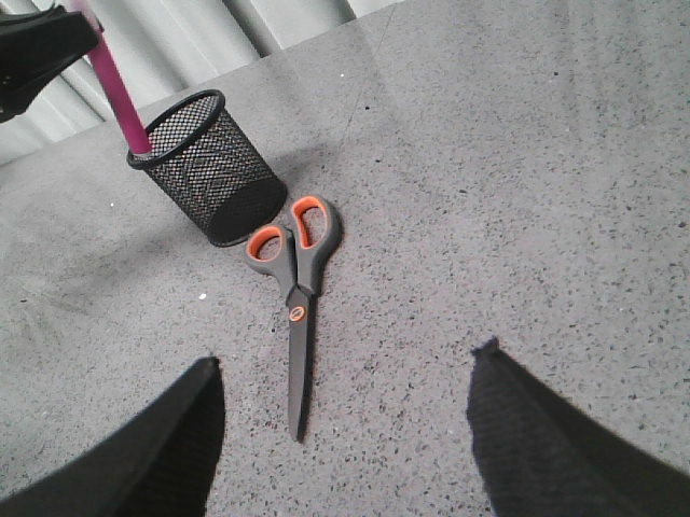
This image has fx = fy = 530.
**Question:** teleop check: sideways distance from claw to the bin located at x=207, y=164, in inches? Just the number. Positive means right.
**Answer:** -4.1

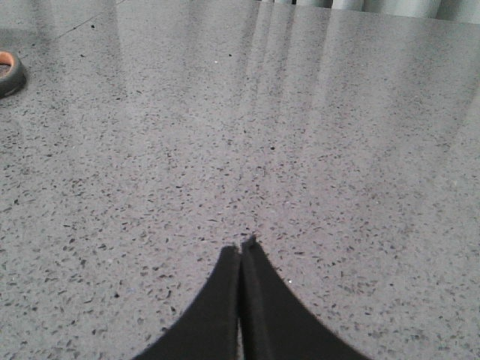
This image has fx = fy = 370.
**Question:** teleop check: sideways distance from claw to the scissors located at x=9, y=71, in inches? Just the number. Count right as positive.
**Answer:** -7.1

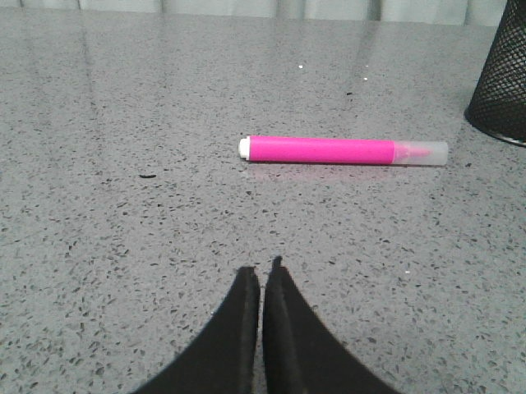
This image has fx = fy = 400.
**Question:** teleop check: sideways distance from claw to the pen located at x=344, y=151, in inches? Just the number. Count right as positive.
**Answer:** +2.1

